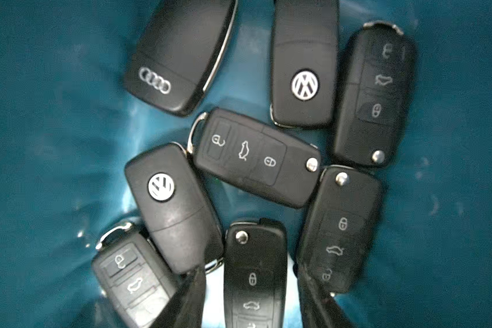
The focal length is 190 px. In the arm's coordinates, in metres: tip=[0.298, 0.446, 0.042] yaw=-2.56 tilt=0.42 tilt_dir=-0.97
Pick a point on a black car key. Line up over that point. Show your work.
Black car key: at (255, 269)
Where the gripper would land: (260, 274)
Gap right in the picture ≈ -0.002 m
Gap up in the picture ≈ 0.004 m
Picture right, in the arm's axes = (cos(yaw), sin(yaw)) = (cos(-2.56), sin(-2.56)) = (-0.836, -0.549)
Picture up, in the arm's axes = (-sin(yaw), cos(yaw)) = (0.549, -0.836)
Move = gap right * picture right + gap up * picture up = -0.002 * (-0.836, -0.549) + 0.004 * (0.549, -0.836) = (0.004, -0.002) m
Goal = tip + move = (0.298, 0.446) + (0.004, -0.002) = (0.302, 0.444) m
Length of the move = sqrt(0.004^2 + (-0.002)^2) = 0.004 m
Lined up before the move (within 0.02 m)? 0.004 < 0.02, so yes
